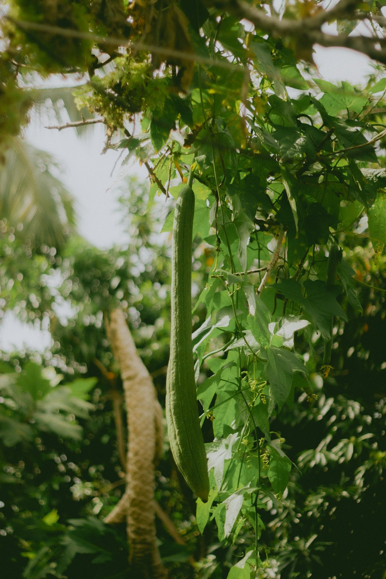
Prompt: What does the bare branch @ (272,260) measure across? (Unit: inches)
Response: 0.4 in

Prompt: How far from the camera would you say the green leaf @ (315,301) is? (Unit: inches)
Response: 36.2 in

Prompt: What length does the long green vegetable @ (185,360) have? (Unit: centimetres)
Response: 49.2 cm

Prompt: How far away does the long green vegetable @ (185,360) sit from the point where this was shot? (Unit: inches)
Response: 33.8 in

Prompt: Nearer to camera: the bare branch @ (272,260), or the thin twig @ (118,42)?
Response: the thin twig

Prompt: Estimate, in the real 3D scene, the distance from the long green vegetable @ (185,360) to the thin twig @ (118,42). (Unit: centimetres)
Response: 47.1 cm

